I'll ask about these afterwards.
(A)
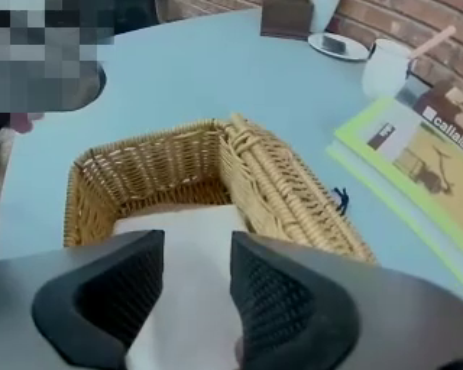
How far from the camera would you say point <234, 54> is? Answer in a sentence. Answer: The range from the camera to point <234, 54> is 422 mm.
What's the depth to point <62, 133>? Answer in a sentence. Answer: By my estimate, point <62, 133> is 272 mm from the camera.
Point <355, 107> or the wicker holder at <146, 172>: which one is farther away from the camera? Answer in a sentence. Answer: Measured from the camera, the farther of point <355, 107> and the wicker holder at <146, 172> is point <355, 107>.
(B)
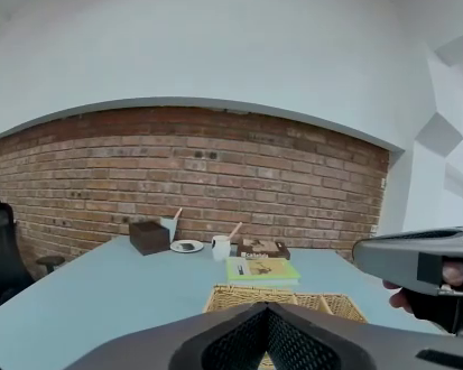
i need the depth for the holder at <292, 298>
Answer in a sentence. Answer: From where the picture was taken, the holder at <292, 298> is about 287 mm away.
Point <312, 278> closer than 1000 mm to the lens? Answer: Yep.
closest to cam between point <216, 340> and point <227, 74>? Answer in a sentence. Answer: Weighing point <216, 340> against point <227, 74> for camera distance, the nearer is point <216, 340>.
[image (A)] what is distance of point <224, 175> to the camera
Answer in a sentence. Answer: The distance from the camera to point <224, 175> is 200 mm.
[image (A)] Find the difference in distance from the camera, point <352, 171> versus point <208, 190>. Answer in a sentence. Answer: The difference in camera distance, point <352, 171> minus point <208, 190>, is 48 mm.
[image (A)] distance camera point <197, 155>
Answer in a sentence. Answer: In camera coordinates, point <197, 155> has a depth of 185 mm.
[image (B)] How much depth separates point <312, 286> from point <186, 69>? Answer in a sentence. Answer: Taking point <312, 286> as the reference, point <186, 69> is farther away by 272 mm.
